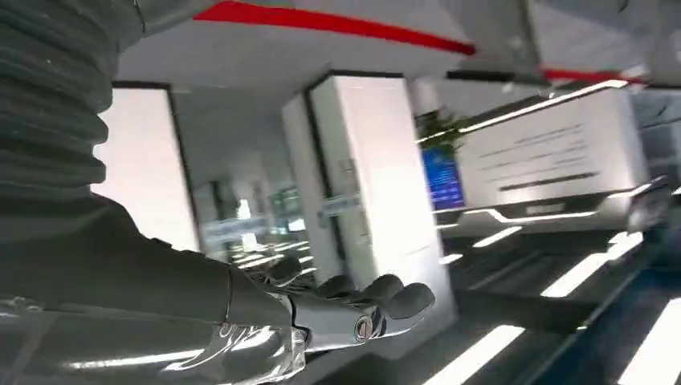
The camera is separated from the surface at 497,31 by 101.4 centimetres.
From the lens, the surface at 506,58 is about 101.0 centimetres away.
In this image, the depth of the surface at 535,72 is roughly 103.3 centimetres.
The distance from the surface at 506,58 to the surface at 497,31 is 8.3 centimetres.
